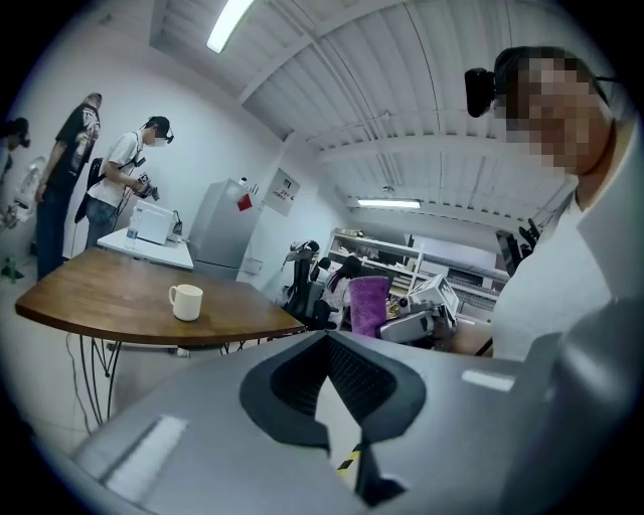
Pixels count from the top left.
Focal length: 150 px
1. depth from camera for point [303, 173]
104.9 in
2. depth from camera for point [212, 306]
21.5 in
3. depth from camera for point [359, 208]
177.4 in
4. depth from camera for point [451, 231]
120.2 in
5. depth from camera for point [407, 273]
106.4 in
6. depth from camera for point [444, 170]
78.1 in
